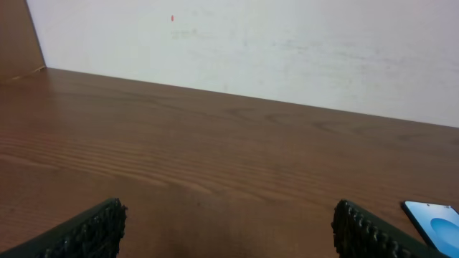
displacement to the phone at (434, 218), fingertip origin, gripper axes
I need it in cm. Answer in a sentence.
=> From the current fingertip position, the phone at (434, 218) is reached by moving 28.0 cm right, 17.7 cm down and 16.1 cm forward.
